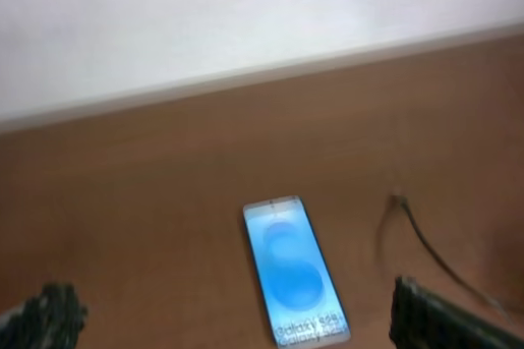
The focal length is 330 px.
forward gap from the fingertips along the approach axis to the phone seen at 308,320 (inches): 6.6
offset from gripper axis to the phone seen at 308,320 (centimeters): 7.2 to the right, 19.7 down
